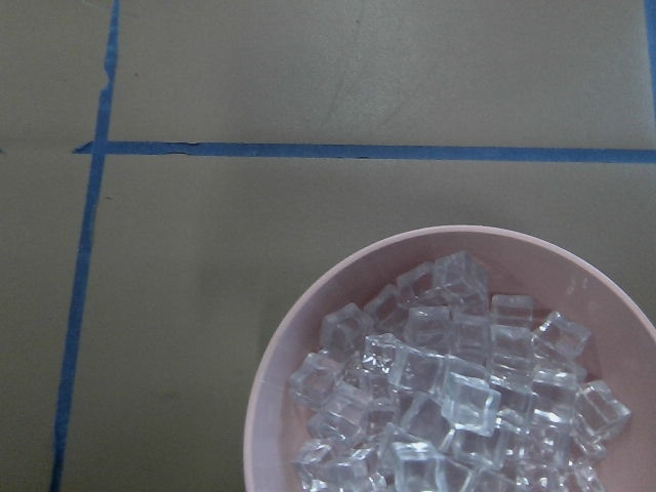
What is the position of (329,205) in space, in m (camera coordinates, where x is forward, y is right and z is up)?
(0.335, 0.000, 0.028)

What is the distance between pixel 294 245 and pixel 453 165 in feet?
0.415

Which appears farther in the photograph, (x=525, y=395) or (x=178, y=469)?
(x=178, y=469)

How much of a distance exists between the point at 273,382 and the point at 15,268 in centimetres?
22.2

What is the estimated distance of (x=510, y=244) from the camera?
0.235m

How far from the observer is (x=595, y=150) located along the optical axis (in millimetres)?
338

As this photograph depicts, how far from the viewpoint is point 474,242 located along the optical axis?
241 millimetres

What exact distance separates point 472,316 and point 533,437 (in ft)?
0.225

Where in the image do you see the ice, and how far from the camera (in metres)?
(451,401), 0.248 metres

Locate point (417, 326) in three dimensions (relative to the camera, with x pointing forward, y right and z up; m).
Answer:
(0.268, 0.050, -0.046)

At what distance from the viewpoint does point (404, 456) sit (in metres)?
0.228

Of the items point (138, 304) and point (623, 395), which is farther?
point (138, 304)

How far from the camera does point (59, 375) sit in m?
0.319

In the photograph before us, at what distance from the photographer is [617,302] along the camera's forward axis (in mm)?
225

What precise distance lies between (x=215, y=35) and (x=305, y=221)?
0.162 m

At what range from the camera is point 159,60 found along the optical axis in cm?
35.8

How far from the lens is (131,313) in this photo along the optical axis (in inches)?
12.80

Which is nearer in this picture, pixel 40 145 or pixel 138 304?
pixel 138 304
